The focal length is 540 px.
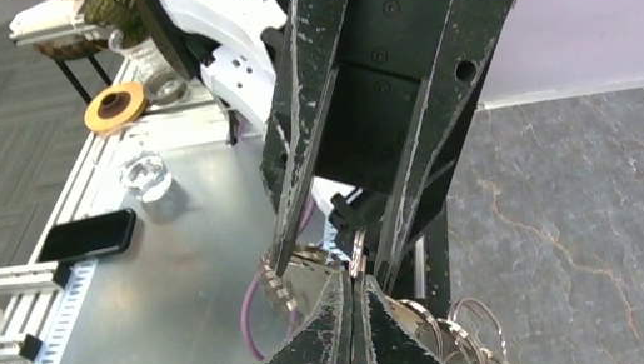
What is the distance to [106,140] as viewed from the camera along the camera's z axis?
0.973 m

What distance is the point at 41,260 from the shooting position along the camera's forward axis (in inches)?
31.61

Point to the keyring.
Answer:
[283,275]

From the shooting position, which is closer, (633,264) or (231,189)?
(633,264)

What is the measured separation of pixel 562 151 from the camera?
2.196 feet

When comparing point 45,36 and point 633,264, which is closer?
point 633,264

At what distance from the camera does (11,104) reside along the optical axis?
2.850 metres

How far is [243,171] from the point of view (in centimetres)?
82.0

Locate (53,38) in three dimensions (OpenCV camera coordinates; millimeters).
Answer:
(-607, -324, 1290)

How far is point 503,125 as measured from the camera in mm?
727

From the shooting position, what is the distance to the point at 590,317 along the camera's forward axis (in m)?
0.526

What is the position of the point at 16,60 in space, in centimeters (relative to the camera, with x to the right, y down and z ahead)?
(-168.4, -66.6, 315.5)

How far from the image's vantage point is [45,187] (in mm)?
2299

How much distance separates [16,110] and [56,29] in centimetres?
176.1

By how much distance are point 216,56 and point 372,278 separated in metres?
0.441

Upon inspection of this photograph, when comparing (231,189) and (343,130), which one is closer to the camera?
(343,130)

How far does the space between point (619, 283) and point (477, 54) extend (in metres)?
0.464

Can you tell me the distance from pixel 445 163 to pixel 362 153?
1.37 inches
